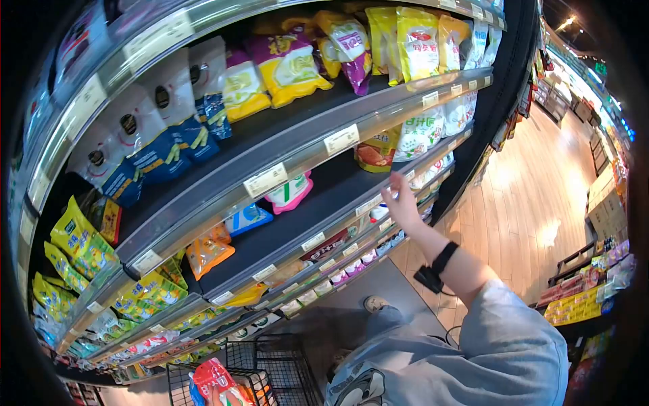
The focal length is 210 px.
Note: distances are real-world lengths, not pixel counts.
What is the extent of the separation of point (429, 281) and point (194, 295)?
23.49 inches

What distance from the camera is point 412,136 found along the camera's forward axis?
53.6 cm

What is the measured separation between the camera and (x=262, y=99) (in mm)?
379

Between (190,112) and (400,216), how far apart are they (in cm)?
42.7

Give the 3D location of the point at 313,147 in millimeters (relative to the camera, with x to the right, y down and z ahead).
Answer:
(-21, -93, 319)

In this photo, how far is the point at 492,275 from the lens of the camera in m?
0.262

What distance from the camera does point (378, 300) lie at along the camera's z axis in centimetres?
130.2

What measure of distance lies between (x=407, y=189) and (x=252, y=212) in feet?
1.291

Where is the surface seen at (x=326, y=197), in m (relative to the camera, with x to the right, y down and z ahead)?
(-0.001, -0.027, 0.605)

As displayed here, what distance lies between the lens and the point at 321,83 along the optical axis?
377mm

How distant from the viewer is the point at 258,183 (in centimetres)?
30.1

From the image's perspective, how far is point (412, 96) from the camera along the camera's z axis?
1.200 feet

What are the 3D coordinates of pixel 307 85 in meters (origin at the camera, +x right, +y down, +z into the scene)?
(-0.040, -0.244, 0.369)

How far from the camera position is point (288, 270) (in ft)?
2.324

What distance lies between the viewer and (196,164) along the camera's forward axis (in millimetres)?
316

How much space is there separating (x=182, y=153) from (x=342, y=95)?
0.358 m
